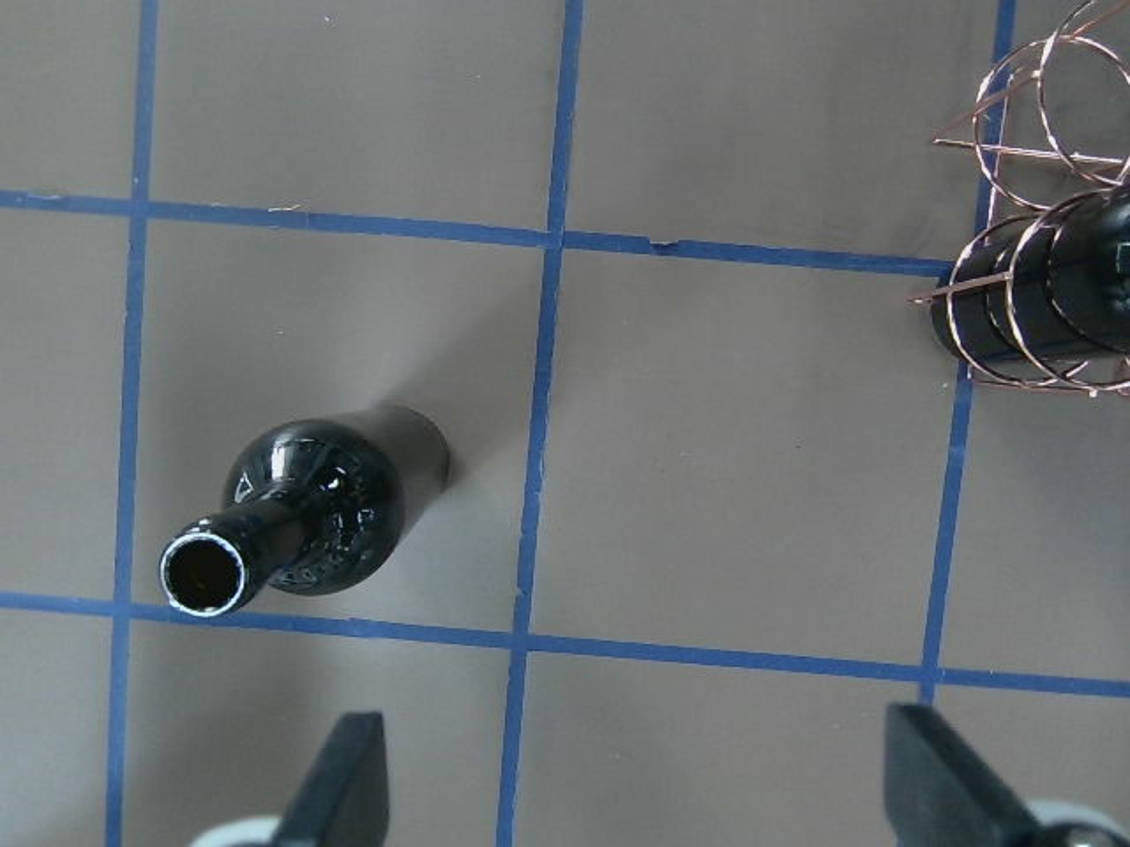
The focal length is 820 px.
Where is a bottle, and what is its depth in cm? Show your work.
Position in the image: (323, 493)
Opposite edges: (285, 423), (320, 593)
Size in the image = √((320 - 285)² + (593 - 423)²) = 174 px
True size ≈ 6.9 cm
Depth = focal length · true size / size in the image = 820 · 6.9 / 174 = 32.5 cm
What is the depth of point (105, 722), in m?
0.496
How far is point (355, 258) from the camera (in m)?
0.473
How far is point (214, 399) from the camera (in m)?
0.480
